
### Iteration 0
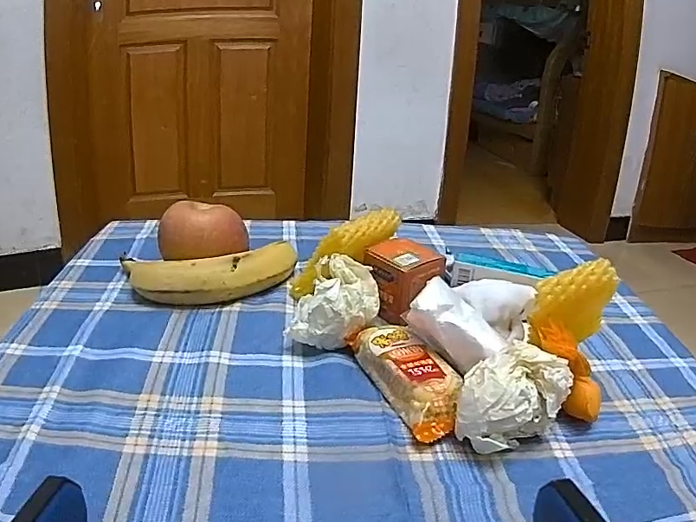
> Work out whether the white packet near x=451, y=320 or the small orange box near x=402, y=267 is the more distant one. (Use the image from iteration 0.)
the small orange box

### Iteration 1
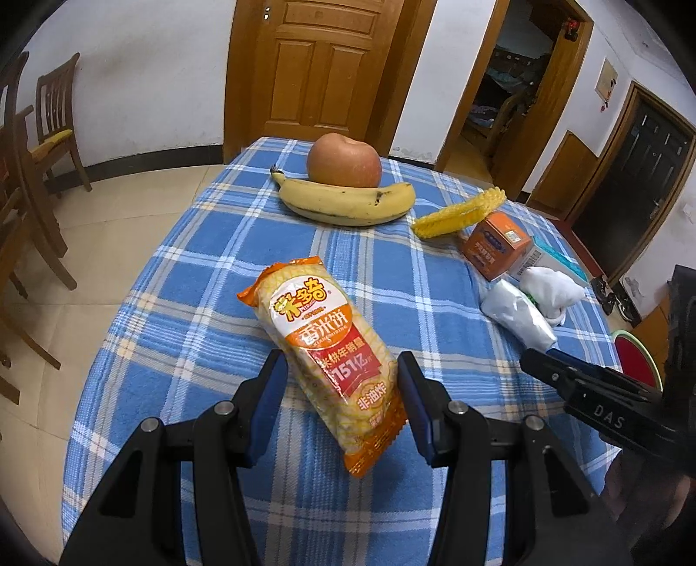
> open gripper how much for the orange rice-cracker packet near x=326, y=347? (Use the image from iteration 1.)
about 0.042 m
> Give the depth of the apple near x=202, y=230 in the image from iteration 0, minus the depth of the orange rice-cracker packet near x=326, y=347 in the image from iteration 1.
0.303 m
